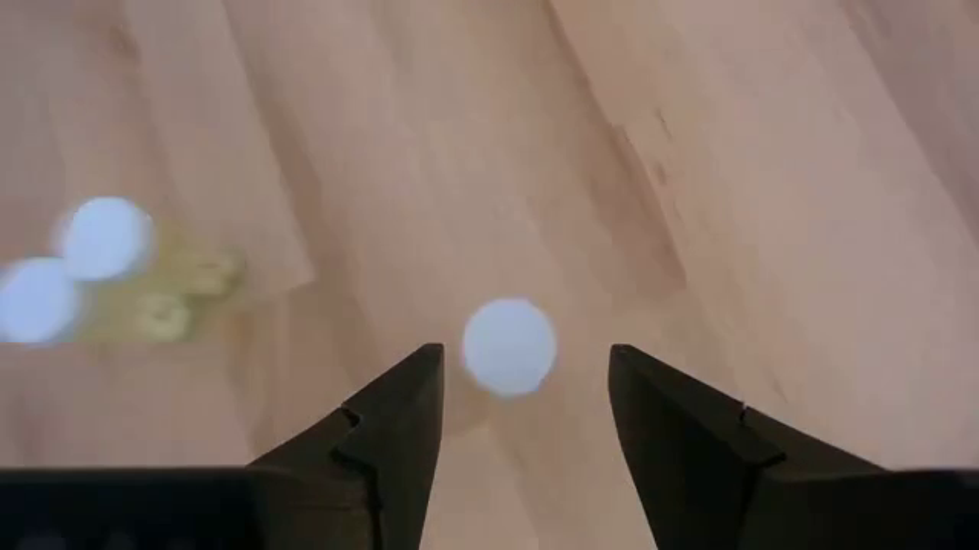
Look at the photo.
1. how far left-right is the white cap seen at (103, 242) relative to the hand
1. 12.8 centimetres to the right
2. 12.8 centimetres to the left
2.
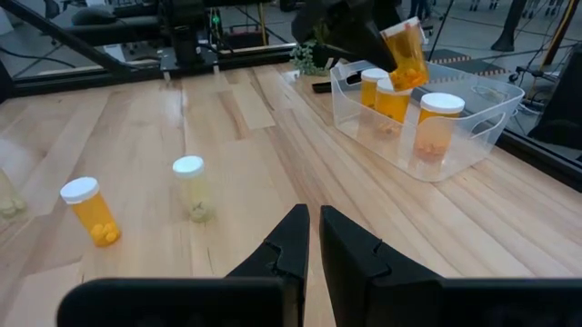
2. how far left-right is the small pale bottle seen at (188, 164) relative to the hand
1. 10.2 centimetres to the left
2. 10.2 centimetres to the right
1.
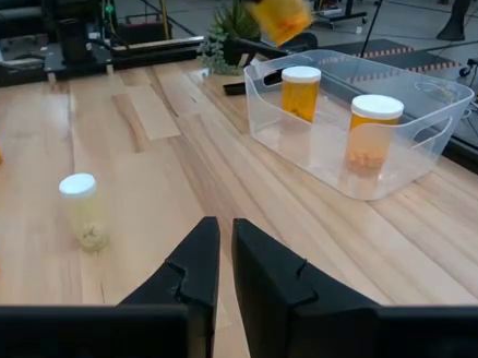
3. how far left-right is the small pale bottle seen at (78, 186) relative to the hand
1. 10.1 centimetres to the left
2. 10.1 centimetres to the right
1.
